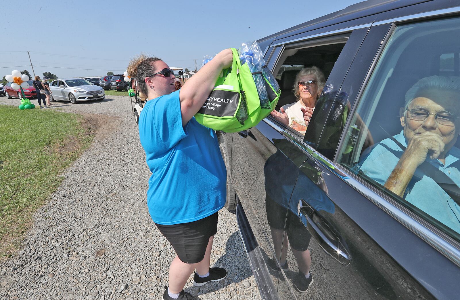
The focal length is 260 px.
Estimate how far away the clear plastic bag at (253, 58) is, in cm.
132.1
